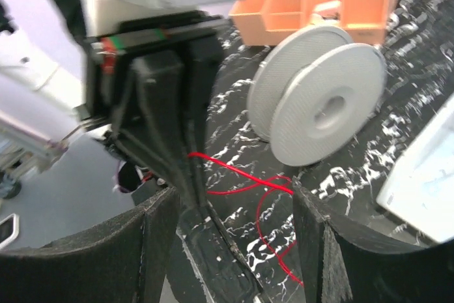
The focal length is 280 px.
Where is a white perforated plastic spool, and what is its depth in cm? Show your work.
Location: (318, 38)
Opposite edges: (249, 120), (329, 25)
Size in the image = sqrt((329 - 249)^2 + (120 - 25)^2) = 124 px
Physical size: about 16.8 cm
Distance from the camera = focal length * physical size / size in the image = 280 * 16.8 / 124 = 37.9 cm
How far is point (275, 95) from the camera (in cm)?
40.6
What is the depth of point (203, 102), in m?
0.176
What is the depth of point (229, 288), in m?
0.437
